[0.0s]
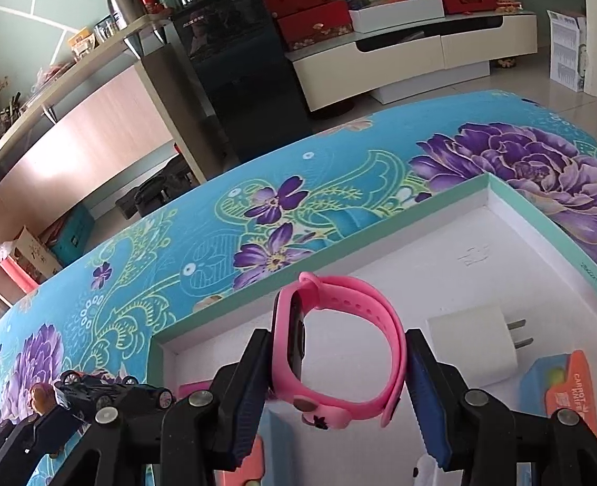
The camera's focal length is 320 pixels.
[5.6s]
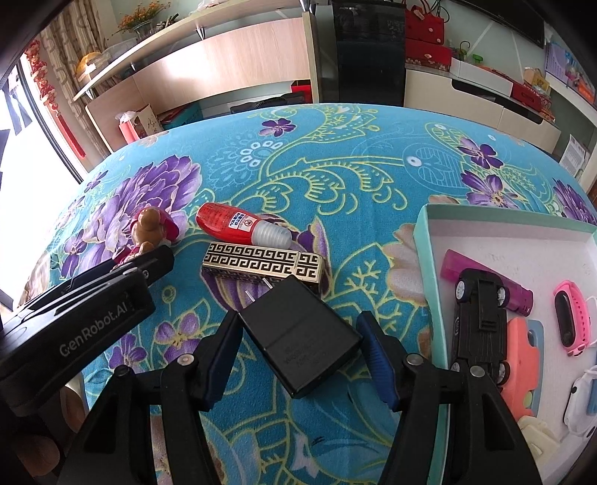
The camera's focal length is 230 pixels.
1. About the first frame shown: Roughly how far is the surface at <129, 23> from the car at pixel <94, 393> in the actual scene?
I'd say 1233 millimeters.
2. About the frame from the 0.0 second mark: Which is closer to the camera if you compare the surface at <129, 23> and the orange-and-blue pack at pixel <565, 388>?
That's the orange-and-blue pack at pixel <565, 388>.
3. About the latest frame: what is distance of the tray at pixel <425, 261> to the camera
Its depth is about 117 millimeters.
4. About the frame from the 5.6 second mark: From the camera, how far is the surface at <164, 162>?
About 254 millimeters.
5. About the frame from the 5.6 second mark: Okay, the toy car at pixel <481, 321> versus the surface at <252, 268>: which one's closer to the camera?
The toy car at pixel <481, 321>, by the look of it.
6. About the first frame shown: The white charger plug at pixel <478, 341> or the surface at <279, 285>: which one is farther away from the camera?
The surface at <279, 285> sits farther back.
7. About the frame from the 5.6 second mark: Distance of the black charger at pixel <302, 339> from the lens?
Close to 96 millimeters.
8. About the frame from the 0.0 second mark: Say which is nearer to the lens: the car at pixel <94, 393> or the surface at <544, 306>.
It looks like the car at pixel <94, 393> is nearer.
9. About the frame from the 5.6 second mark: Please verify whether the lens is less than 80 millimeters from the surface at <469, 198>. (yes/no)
No
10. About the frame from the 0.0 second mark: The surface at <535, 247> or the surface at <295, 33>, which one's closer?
The surface at <535, 247> is in front.
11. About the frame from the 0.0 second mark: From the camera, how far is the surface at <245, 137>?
I'd estimate 1227 millimeters.
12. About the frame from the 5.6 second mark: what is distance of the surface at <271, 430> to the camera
That's 95 millimeters.
